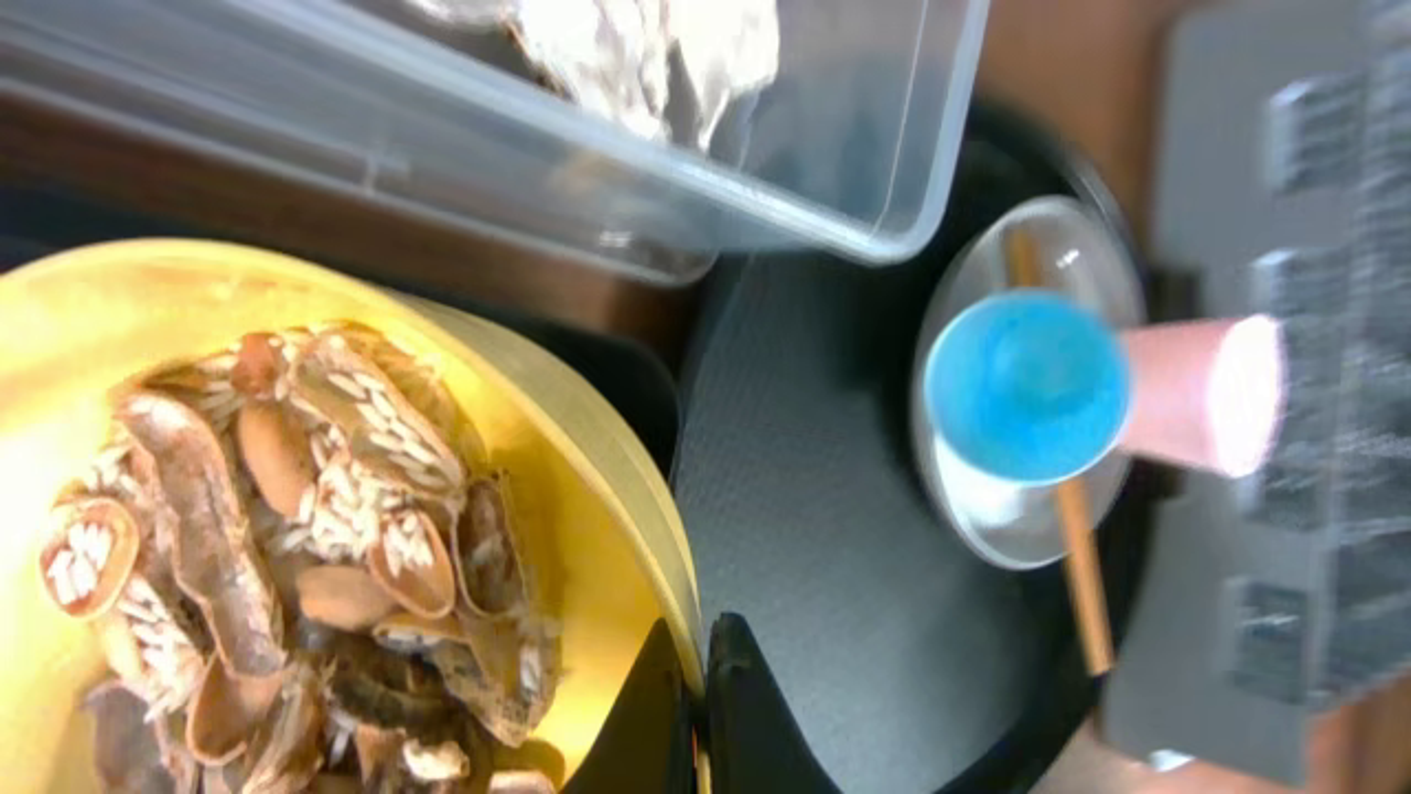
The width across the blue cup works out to 74 mm.
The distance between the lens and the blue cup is 277 mm.
